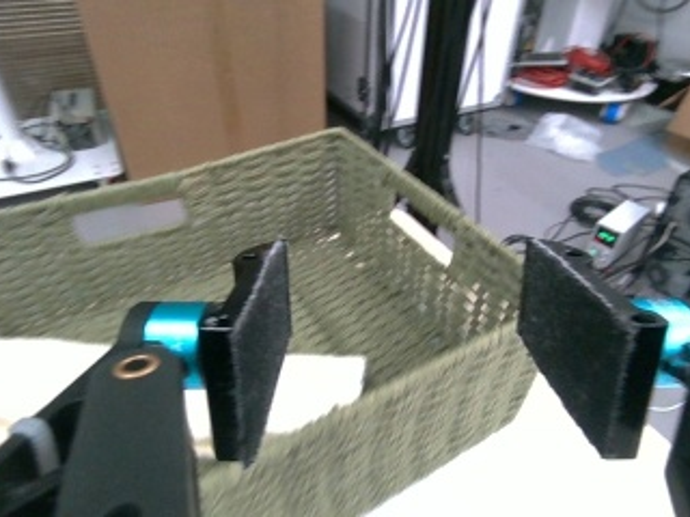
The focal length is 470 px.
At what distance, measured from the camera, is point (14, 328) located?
37.2 cm

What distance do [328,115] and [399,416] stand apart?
2.32 m

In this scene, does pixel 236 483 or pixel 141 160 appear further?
pixel 141 160

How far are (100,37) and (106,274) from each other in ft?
4.43

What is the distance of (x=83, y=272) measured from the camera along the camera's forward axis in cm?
37.4

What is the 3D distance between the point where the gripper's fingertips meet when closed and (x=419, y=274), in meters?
0.27

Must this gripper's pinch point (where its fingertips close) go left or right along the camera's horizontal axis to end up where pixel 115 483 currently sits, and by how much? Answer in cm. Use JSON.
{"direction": "left", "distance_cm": 3.6}

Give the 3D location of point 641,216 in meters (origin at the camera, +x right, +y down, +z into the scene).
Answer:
(0.915, -0.130, 1.414)

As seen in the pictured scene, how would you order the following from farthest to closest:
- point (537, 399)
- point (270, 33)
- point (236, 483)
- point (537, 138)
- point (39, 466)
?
1. point (537, 138)
2. point (270, 33)
3. point (537, 399)
4. point (236, 483)
5. point (39, 466)

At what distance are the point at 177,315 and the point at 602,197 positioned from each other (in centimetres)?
206.1

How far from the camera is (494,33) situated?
2.00 metres

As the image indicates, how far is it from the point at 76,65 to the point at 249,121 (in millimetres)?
1004

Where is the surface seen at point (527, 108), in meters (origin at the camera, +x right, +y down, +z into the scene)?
(1.002, -0.825, 2.543)

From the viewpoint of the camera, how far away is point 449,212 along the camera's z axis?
314 mm

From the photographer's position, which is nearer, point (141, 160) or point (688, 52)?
point (141, 160)

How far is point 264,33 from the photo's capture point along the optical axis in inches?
62.36

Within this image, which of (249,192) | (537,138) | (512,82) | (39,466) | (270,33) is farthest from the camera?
(512,82)

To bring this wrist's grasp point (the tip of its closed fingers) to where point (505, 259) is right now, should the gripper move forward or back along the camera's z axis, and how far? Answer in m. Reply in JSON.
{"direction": "forward", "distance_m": 0.171}

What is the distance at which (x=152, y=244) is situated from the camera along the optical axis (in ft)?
1.28

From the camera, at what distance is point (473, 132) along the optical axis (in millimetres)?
2304

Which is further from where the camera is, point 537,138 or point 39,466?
point 537,138

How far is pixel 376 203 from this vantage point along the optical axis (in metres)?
0.40

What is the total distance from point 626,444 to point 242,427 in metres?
0.06

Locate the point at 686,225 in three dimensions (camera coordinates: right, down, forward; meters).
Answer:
(0.934, -0.092, 1.247)

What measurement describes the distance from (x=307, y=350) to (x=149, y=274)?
157 mm

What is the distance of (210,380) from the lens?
0.238ft

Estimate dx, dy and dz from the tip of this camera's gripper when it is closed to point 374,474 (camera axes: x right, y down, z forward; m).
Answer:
(0.004, 0.110, 0.139)
